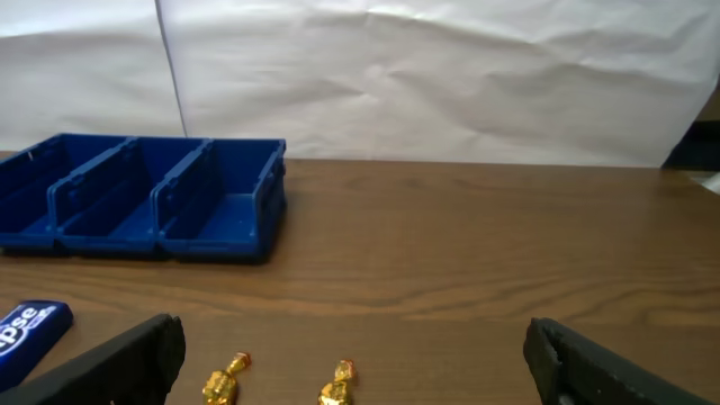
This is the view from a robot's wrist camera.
How far ahead of the fingertips is the blue candy wrapper at <27, 330>, measured along the gripper's pointing direction? Report lengths in centimeters. Format: JSON
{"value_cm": 11.9}
What translation, sideways and vertical only, points the jaws at the blue candy wrapper at <27, 330>? Report lengths in centimeters. Format: JSON Use signs: + is right and down.
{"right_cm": -24.9, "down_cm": 13.7}
